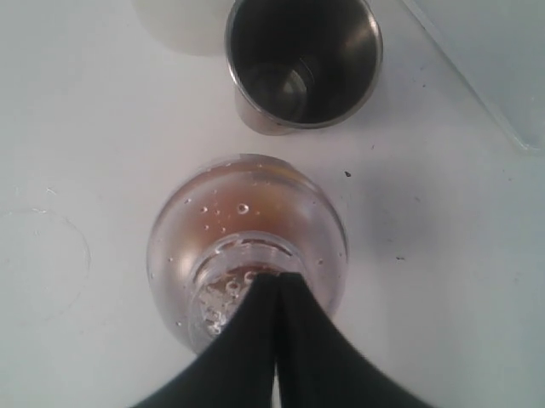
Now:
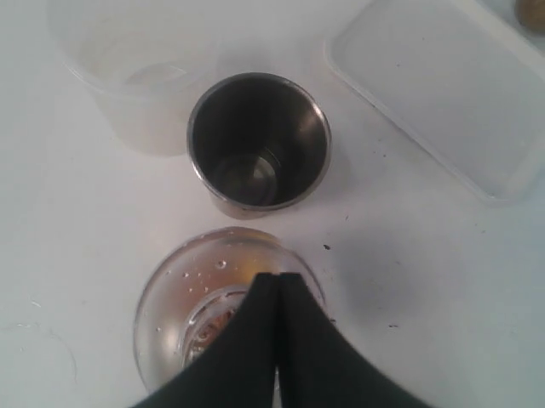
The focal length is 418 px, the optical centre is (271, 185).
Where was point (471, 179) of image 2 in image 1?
[510, 123]
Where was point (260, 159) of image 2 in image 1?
[292, 72]
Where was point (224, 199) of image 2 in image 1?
[257, 109]
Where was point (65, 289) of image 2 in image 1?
[82, 180]
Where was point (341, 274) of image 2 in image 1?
[358, 202]
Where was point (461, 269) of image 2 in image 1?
[480, 213]
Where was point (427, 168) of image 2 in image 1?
[467, 106]
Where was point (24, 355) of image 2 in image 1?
[39, 238]
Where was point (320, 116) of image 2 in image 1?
[375, 30]
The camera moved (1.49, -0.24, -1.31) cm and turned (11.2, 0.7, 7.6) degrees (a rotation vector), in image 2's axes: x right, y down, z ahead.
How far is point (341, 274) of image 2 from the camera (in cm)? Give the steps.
Same point in image 1: (358, 202)
Lens distortion: small
Corrected for the turn = (358, 202) rotated by (-11.2, -0.7, -7.6) degrees = (362, 273)
Parallax in x = 362 − 341 = 21 px
Pixels from centre = 362 − 271 = 91 px
Depth = (focal length × move right − pixels from centre × move ahead) / parallax = (418 × 1.49 − 91 × (-1.31)) / 21 = (622.82 − (-119.21)) / 21 = 742.03 / 21 = 35.3 cm
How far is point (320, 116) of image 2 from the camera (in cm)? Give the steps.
Same point in image 1: (375, 30)
Lens distortion: small
Corrected for the turn = (375, 30) rotated by (-11.2, -0.7, -7.6) degrees = (349, 107)
Parallax in x = 349 − 320 = 29 px
Pixels from centre = 349 − 271 = 78 px
Depth = (focal length × move right − pixels from centre × move ahead) / parallax = (418 × 1.49 − 78 × (-1.31)) / 29 = (622.82 − (-102.18)) / 29 = 725 / 29 = 25.0 cm
